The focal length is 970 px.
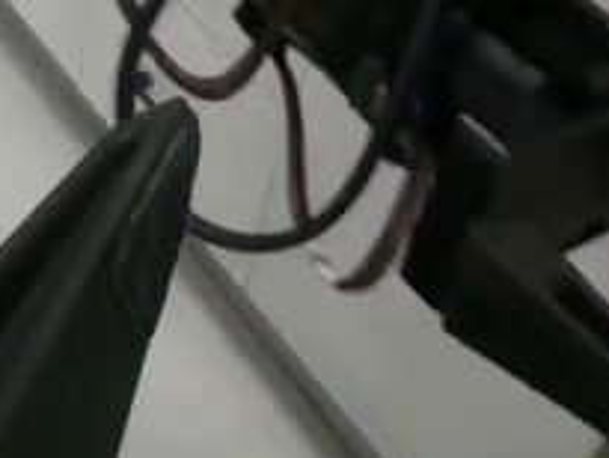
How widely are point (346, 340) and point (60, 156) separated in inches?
20.91

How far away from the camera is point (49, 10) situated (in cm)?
124.3

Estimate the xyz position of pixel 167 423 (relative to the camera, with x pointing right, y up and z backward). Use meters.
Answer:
(-0.129, -0.189, -1.006)

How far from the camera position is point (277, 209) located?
3.065ft

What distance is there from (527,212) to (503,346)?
37 mm

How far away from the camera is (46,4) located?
4.093ft

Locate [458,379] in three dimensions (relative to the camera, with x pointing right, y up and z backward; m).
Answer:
(0.122, -0.119, -0.767)

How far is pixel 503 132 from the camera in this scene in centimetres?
22.8

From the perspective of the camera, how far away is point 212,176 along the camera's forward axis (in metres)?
1.017

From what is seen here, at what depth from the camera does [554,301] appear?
0.210 meters

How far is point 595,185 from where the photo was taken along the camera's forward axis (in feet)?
0.836

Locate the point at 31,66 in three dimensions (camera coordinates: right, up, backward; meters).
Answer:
(-0.360, 0.220, -1.375)

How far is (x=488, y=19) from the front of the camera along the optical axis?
0.812 feet

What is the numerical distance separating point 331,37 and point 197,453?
766 millimetres

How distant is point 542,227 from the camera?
24.6 cm
